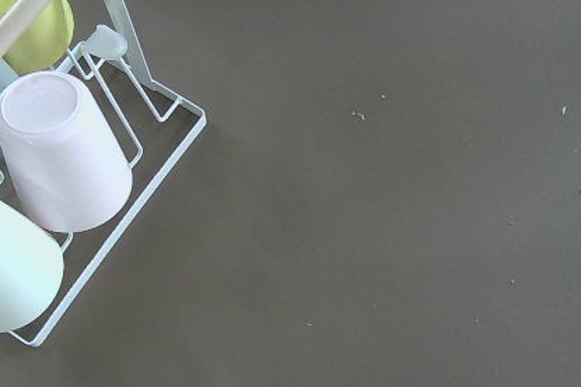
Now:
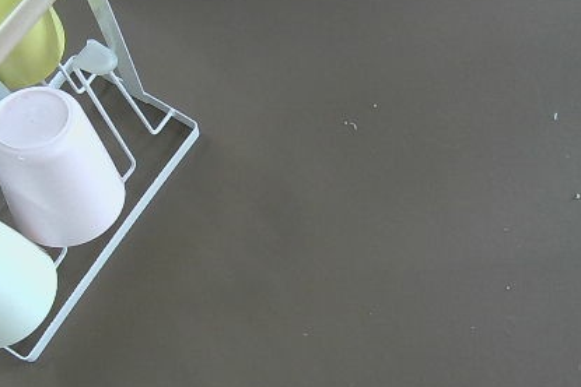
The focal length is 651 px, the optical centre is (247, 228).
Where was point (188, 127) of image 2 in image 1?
[195, 115]
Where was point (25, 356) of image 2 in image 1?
[30, 341]
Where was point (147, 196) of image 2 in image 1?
[154, 183]
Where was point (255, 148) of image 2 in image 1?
[262, 138]
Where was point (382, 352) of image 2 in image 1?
[386, 343]
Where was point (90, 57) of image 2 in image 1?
[99, 43]
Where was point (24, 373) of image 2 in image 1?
[28, 358]
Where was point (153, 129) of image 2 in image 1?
[160, 116]
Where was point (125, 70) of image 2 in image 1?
[133, 57]
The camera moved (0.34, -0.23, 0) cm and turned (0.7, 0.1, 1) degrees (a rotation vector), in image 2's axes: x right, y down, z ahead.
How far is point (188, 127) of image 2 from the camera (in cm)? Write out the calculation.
In image 1: (195, 115)
Lens distortion: small
Corrected for the turn = (195, 115) rotated by (-0.7, -0.1, -1) degrees = (192, 124)
Shift in x = 192 - 188 = 4 px, too small to triangulate
Estimated depth: about 54.3 cm
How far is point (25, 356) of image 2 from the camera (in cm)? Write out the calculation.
In image 1: (30, 341)
Lens distortion: small
Corrected for the turn = (30, 341) rotated by (-0.7, -0.1, -1) degrees = (30, 353)
Shift in x = 30 - 25 = 5 px, too small to triangulate
Estimated depth: about 48.2 cm
